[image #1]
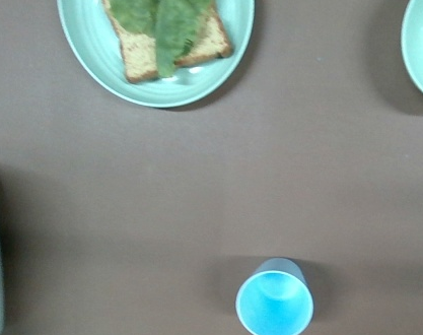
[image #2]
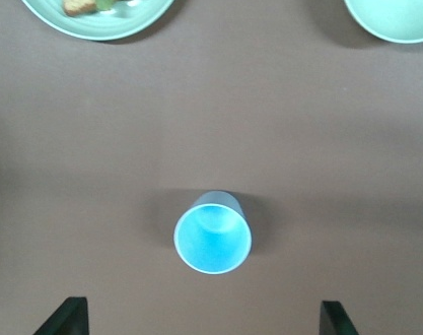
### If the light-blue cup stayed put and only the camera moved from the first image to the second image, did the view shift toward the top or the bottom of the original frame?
the bottom

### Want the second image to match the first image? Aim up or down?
up

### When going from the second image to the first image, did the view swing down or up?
up

